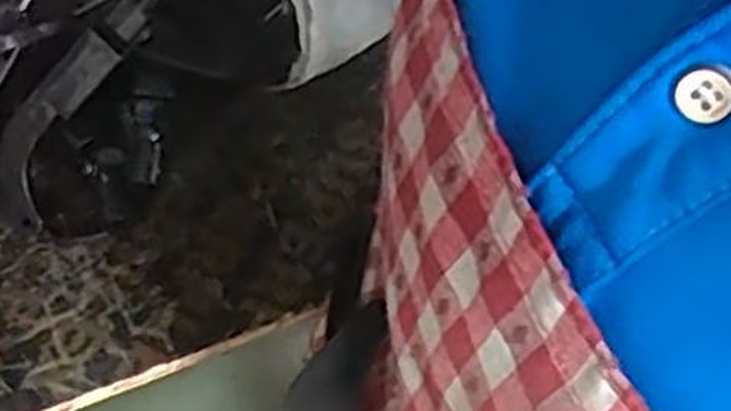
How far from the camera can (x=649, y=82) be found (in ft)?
0.616

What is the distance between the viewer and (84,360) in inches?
22.34

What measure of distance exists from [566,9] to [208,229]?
0.447m

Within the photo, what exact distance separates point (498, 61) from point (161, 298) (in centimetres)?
41.7

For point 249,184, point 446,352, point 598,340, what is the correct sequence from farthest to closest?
1. point 249,184
2. point 446,352
3. point 598,340

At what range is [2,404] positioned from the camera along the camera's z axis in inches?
21.64

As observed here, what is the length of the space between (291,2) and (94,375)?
242mm

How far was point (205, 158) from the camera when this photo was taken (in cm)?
64.5

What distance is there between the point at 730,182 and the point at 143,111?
1.580 feet

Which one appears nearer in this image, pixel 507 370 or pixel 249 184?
pixel 507 370

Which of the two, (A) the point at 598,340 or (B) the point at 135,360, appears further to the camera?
(B) the point at 135,360

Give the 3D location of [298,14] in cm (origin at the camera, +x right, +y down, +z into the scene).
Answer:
(-4.0, -10.9, 59.0)

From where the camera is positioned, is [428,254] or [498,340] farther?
[428,254]

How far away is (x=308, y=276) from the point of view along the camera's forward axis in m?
0.619

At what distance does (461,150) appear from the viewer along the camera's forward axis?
22.1 centimetres

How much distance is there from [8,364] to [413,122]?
1.321 feet

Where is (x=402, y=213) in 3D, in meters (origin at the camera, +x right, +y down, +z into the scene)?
(0.009, 0.002, 0.251)

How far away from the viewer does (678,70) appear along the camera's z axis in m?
0.183

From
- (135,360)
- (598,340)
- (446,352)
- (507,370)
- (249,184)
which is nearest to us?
(598,340)

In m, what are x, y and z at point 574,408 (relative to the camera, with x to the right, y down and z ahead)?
(0.039, 0.039, 0.190)

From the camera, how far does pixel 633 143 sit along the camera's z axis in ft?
0.633

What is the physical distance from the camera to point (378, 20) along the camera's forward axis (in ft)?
2.138

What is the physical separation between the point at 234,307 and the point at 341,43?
0.583 feet
